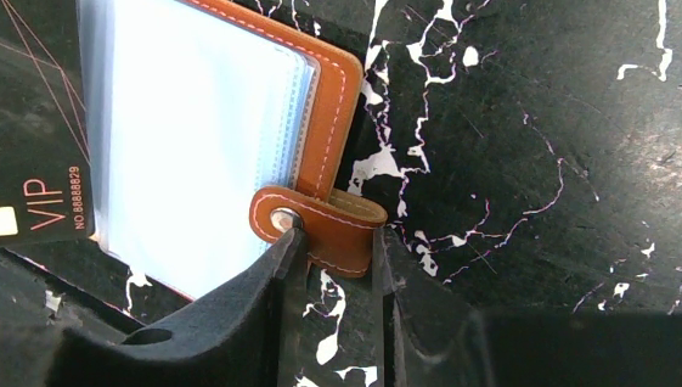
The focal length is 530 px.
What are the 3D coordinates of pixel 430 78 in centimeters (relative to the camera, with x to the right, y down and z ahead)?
(2.3, -2.9, 13.3)

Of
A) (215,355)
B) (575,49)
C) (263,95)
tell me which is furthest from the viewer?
(263,95)

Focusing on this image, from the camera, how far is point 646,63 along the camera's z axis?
11.4 cm

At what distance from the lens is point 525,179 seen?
13.5 centimetres

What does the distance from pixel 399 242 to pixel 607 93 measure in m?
0.06

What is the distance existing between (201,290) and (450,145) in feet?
0.31

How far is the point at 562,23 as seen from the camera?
0.12m

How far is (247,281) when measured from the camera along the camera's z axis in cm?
10.4

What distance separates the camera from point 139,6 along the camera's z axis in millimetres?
143

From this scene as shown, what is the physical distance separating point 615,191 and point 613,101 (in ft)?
0.07

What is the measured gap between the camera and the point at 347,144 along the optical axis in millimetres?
150

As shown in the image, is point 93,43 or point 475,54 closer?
point 475,54

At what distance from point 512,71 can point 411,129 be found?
1.19 inches

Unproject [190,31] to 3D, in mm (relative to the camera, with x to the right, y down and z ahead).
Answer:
(-40, -43, 140)

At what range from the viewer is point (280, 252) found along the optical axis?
0.12 meters

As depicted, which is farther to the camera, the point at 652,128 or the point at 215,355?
the point at 652,128

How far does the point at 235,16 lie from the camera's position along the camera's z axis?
141mm

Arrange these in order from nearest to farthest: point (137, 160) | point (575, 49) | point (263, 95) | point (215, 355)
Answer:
point (215, 355) < point (575, 49) < point (263, 95) < point (137, 160)

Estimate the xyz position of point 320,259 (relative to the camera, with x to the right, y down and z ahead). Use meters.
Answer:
(-0.006, 0.019, 0.151)

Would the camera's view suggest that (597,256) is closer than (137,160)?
Yes

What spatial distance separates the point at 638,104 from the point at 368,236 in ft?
0.24

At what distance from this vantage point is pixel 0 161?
0.516ft

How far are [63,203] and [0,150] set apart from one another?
0.082ft
